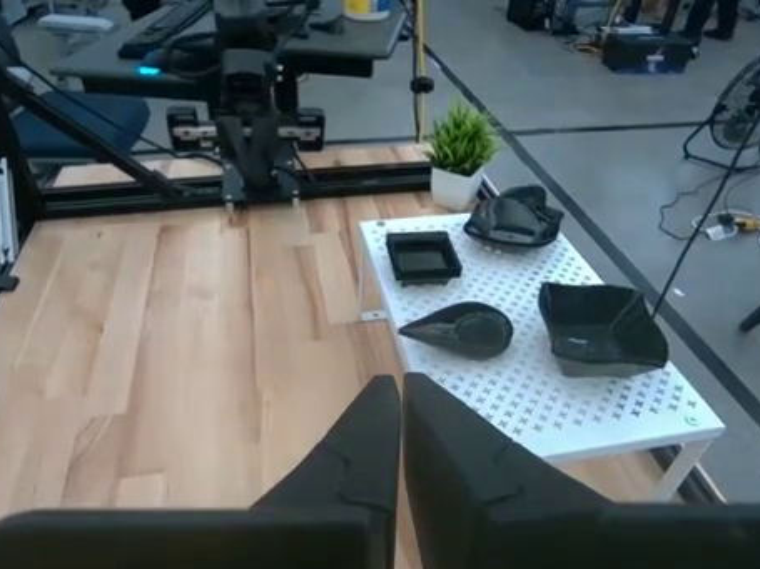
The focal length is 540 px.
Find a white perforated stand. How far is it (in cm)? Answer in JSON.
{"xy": [582, 417], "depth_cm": 40.5}
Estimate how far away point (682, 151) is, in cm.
306.9
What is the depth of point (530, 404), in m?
0.41
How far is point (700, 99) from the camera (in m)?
3.65
